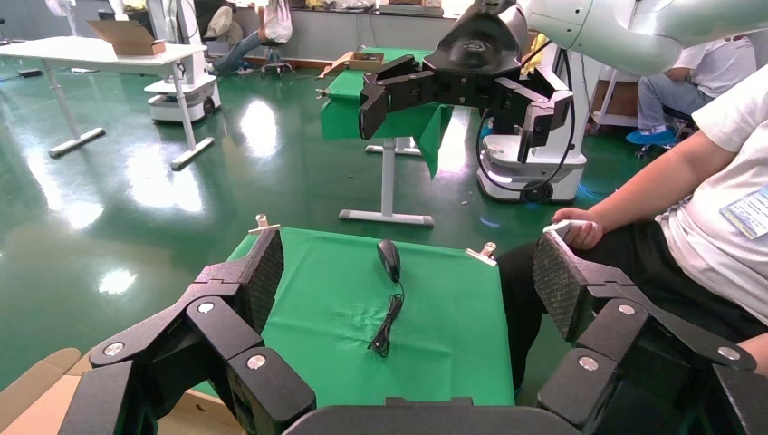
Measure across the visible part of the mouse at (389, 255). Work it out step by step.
Actual span ≈ 8.8 cm
Edges: (383, 240), (399, 278)
Span in pixels = sqrt((399 - 383)^2 + (278 - 240)^2) = 41 px
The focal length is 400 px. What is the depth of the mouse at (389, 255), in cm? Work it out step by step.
Distance from the camera = focal length * actual span / span in pixels = 400 * 8.8 / 41 = 85.9 cm
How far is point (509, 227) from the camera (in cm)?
221.3
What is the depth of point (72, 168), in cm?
250.3
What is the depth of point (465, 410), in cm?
7.1
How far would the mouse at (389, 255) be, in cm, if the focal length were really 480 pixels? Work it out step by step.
Distance from the camera = focal length * actual span / span in pixels = 480 * 8.8 / 41 = 103.0 cm
